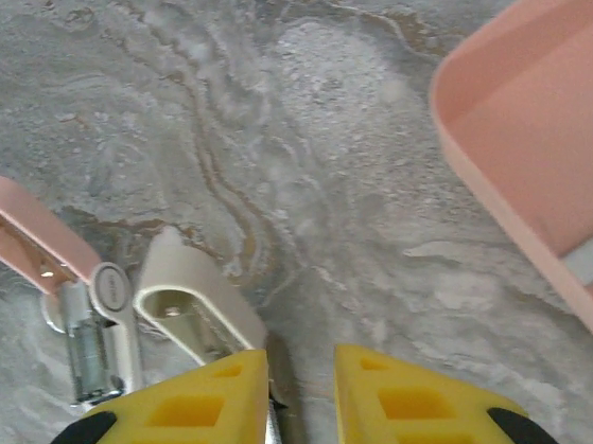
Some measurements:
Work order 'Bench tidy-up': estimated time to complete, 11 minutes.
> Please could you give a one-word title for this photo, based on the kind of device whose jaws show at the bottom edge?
Gripper
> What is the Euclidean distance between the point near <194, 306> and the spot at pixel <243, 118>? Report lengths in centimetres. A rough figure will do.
11
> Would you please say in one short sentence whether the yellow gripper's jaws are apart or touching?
The yellow jaws are apart, with a gap between them.
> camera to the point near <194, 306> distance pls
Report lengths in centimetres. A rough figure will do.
13
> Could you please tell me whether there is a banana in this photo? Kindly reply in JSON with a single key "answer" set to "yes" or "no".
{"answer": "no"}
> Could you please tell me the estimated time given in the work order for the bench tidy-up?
11 minutes
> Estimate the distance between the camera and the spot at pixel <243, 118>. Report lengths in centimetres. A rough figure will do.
20
